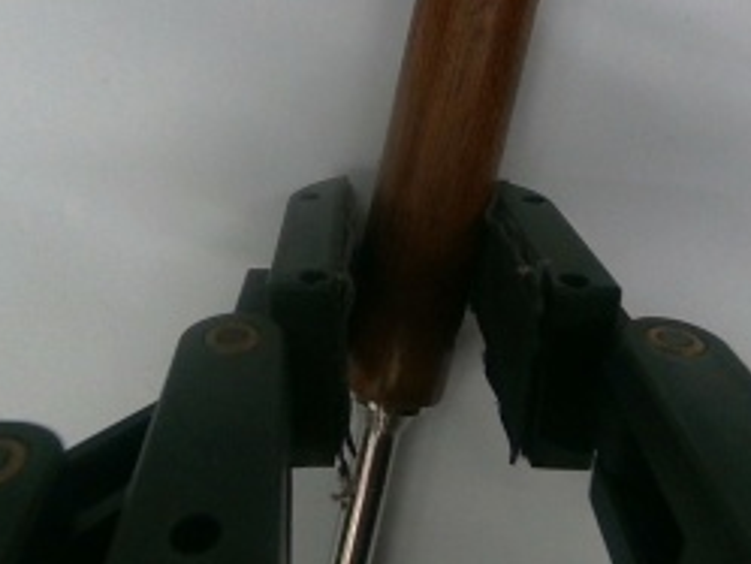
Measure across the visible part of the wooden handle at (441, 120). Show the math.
True span ~ 1.6 cm
Opposite edges: (393, 110), (505, 135)
Span in pixels = sqrt((505 - 393)**2 + (135 - 110)**2) = 115 px
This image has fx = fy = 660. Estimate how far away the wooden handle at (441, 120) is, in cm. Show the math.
Depth = focal length * true span / span in pixels = 660 * 1.6 / 115 = 9.2 cm
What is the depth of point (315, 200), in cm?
9.2
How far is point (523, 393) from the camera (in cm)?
7.7
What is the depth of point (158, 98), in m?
0.111
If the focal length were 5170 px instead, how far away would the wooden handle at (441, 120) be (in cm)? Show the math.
Depth = focal length * true span / span in pixels = 5170 * 1.6 / 115 = 71.9 cm
